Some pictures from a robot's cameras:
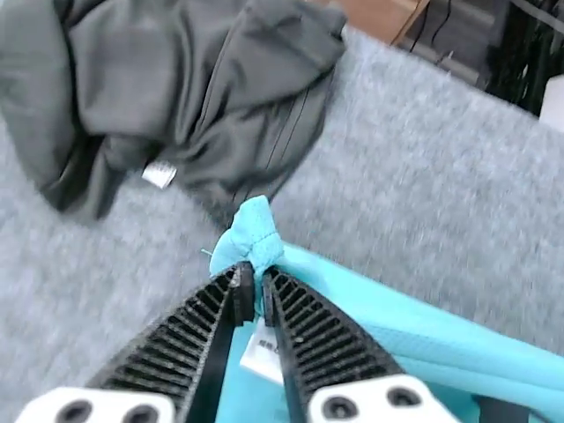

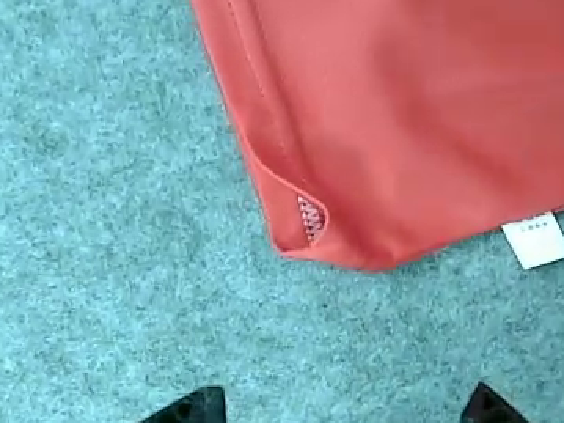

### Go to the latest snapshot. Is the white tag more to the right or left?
Right

